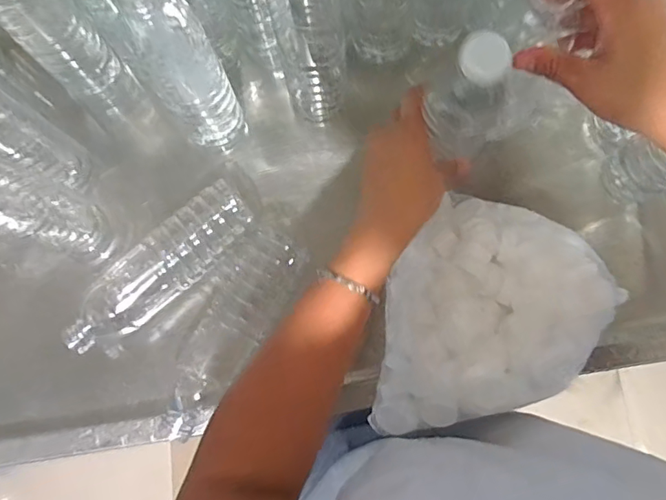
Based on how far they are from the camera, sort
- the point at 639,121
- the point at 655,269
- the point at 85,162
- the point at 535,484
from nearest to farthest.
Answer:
the point at 535,484, the point at 639,121, the point at 655,269, the point at 85,162

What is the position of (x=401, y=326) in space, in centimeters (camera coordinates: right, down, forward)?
(6.3, 6.9, 44.5)

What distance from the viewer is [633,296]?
48.3 cm

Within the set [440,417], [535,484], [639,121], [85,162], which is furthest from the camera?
[85,162]

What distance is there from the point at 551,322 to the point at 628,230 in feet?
0.595

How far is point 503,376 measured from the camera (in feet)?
1.306

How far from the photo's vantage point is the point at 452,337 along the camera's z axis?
16.60 inches

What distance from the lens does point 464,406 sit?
0.414m

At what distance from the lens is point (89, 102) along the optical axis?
1.882 ft

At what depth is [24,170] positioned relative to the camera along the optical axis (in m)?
0.472

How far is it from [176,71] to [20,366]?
347 mm

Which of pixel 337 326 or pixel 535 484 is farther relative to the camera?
pixel 337 326

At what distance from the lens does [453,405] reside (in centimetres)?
41.6

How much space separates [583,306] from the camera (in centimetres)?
40.0

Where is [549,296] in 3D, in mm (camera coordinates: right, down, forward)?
(181, 39, 403)

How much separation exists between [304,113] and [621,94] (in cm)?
32.0

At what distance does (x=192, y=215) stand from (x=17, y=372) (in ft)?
0.802

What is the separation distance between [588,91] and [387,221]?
16.1 centimetres

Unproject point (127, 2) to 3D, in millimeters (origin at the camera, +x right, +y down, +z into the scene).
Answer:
(-137, -166, 351)

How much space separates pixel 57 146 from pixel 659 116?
0.522m

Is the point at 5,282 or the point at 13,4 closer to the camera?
the point at 13,4

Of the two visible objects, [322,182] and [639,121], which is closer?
[639,121]

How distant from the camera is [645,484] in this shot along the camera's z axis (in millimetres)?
266
